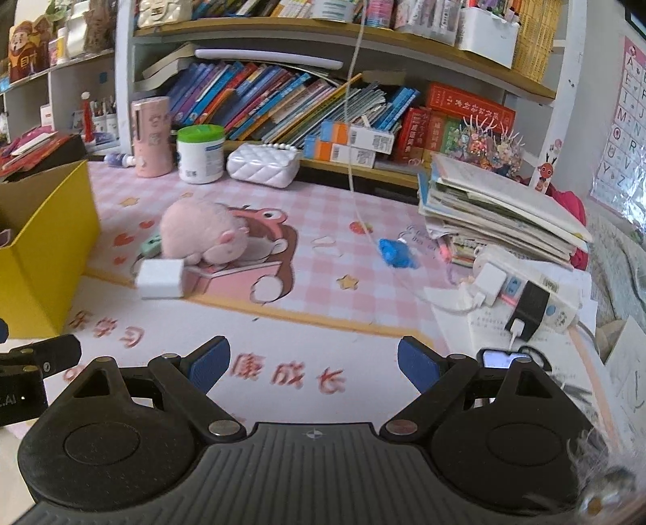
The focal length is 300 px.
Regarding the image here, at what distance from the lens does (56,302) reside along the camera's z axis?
0.235m

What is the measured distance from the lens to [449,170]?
15.98 inches

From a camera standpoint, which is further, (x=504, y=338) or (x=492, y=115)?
(x=492, y=115)

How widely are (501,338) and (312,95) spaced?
1.889 ft

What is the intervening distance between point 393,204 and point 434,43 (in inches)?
13.05

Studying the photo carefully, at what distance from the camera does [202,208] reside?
0.325 metres

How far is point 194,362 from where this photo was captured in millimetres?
99

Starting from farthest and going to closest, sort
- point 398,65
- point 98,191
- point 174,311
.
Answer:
1. point 398,65
2. point 98,191
3. point 174,311

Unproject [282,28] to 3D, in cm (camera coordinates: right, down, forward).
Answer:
(-6.2, -49.7, 47.7)

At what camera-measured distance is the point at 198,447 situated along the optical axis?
1.96 inches

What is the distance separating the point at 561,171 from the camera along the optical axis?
58.2 centimetres

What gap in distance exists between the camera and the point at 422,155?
65.0 centimetres

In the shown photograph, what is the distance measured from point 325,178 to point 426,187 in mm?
235

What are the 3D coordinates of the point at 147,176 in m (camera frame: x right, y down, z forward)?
(-0.345, -0.192, 0.545)

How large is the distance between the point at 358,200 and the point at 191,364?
50.7 centimetres

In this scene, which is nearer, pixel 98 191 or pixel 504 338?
pixel 504 338

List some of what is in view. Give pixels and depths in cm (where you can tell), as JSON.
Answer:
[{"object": "phone", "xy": [505, 360], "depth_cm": 25.3}, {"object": "box", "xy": [45, 250]}, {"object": "plush", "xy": [202, 232], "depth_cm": 32.0}, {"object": "power strip", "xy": [560, 311], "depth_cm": 29.5}, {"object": "charger block", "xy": [160, 279], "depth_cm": 29.3}]

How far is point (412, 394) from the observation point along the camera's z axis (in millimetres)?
252
